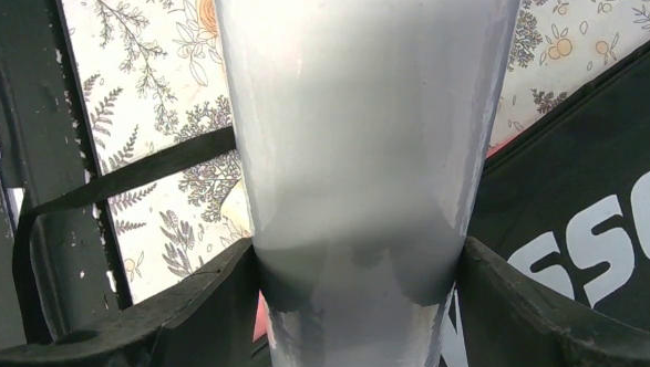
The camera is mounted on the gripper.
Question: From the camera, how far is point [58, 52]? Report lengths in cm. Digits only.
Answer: 35.2

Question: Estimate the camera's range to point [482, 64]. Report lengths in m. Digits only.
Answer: 0.089

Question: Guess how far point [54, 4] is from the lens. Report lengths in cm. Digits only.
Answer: 35.4

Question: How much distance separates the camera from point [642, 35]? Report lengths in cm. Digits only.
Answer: 29.4

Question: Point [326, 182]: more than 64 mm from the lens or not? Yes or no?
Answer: Yes.

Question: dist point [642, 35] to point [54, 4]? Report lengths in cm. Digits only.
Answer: 40.2

